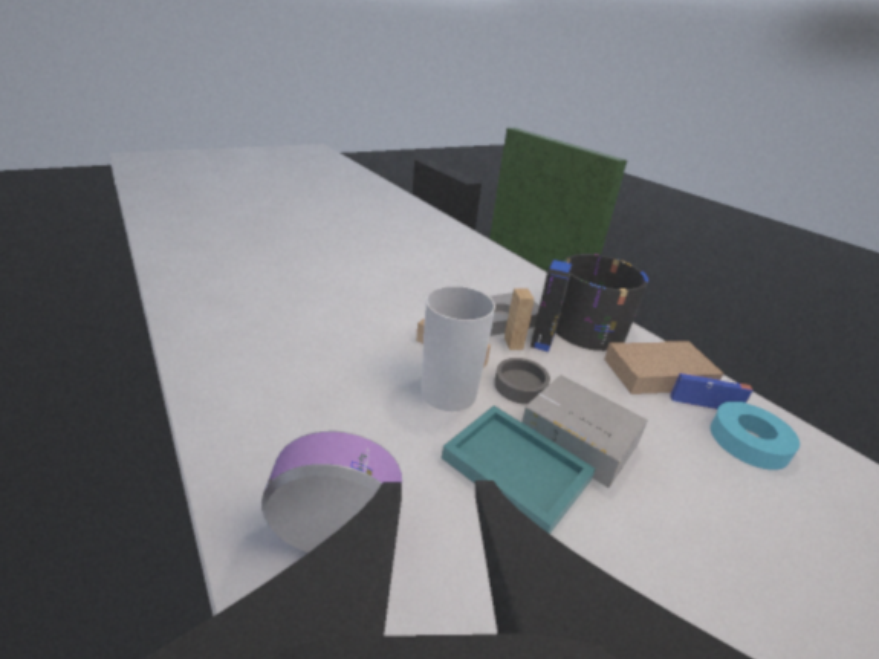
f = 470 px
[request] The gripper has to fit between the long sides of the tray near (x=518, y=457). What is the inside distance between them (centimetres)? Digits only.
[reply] 5.8
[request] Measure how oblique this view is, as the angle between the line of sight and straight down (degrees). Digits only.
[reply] 57
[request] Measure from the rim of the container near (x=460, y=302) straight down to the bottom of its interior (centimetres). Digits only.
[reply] 9.9
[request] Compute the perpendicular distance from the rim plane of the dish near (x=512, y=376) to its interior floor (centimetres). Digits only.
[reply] 1.2
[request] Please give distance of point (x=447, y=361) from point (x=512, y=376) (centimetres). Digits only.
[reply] 10.7
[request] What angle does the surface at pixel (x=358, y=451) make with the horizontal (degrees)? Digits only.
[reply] 20
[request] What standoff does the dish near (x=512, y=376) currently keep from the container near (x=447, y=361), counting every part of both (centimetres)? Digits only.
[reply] 2.0
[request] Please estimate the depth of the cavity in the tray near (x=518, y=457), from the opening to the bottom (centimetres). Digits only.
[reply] 0.8
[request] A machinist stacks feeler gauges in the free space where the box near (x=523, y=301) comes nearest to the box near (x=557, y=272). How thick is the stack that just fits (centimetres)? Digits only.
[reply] 0.9
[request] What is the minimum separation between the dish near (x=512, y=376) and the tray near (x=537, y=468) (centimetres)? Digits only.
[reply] 3.1
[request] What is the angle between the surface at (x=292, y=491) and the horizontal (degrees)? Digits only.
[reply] 90
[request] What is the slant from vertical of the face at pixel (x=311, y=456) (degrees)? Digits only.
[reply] 73
